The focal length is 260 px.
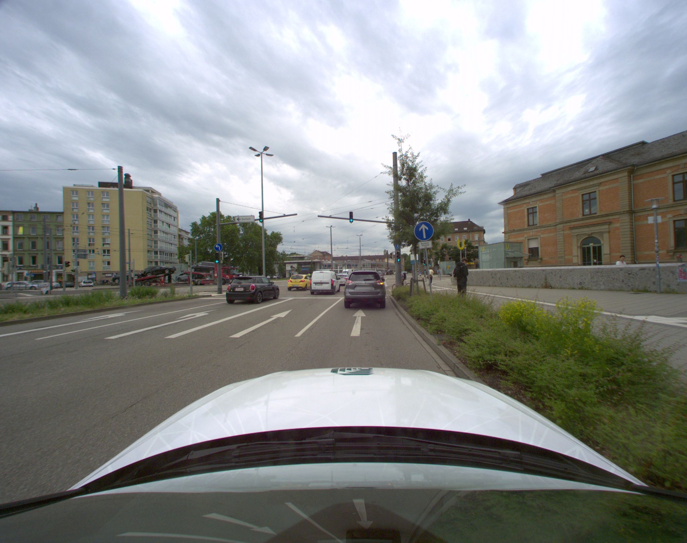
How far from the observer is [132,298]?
12913mm

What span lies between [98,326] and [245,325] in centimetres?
429

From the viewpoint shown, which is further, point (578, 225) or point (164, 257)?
point (164, 257)

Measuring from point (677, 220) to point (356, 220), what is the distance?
110 ft

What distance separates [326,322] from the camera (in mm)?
7983

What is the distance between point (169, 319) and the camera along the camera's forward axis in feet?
28.5

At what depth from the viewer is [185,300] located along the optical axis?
15.0 metres

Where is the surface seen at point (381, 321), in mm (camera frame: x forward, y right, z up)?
(8172, 1052, -1603)

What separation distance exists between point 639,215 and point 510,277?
1852cm

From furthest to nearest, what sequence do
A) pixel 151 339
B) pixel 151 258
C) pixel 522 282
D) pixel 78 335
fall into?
pixel 151 258 > pixel 522 282 > pixel 78 335 > pixel 151 339

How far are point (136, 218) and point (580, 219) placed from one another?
84296 millimetres

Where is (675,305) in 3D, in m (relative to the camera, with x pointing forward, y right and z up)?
(8.46, 10.78, -1.14)

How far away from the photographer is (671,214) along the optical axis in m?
23.3

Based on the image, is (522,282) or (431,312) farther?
(522,282)

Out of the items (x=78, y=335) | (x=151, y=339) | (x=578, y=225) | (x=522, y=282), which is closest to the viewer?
(x=151, y=339)

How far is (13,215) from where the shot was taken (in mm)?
57036

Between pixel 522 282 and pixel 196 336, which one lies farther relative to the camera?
pixel 522 282

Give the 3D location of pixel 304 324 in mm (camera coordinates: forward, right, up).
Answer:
(7612, -1293, -1604)

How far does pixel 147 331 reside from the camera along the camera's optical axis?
22.5 feet

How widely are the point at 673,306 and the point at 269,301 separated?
53.2 feet

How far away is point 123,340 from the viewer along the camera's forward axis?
5.91m

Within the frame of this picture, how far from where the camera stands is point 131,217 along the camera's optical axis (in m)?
61.9

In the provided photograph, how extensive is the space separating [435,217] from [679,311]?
7655 millimetres
